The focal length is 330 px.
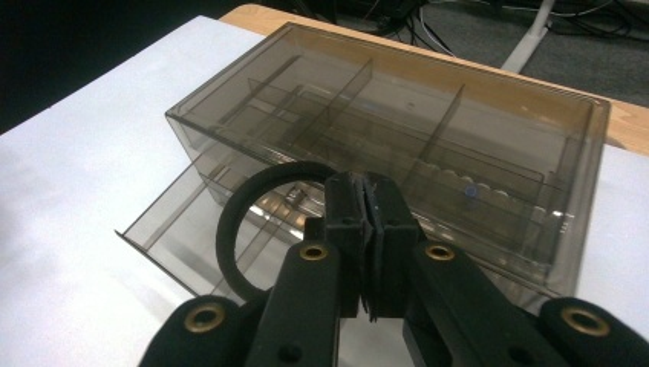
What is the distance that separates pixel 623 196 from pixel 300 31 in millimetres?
291

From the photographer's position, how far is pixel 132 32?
61.7cm

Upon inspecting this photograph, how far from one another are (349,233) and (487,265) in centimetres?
8.8

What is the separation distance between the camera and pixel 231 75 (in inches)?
9.29

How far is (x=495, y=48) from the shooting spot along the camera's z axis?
1.487 m

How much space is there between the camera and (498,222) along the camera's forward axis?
5.99 inches

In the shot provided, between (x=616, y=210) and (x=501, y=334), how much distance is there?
287 millimetres

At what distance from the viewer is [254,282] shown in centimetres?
25.1

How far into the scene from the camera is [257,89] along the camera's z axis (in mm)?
258

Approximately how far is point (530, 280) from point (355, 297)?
8.8cm

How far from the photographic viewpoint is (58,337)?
23.8 cm

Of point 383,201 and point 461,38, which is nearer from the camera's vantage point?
point 383,201

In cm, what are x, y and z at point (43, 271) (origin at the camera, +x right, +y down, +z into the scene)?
(-23.0, 7.3, 27.1)

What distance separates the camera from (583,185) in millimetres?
155

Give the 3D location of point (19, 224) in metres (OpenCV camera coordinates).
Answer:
(-0.280, 0.038, 0.304)

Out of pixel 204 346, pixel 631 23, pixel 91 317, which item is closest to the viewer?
pixel 204 346

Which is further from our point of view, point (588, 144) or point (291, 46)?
point (291, 46)

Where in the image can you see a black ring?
(238, 222)
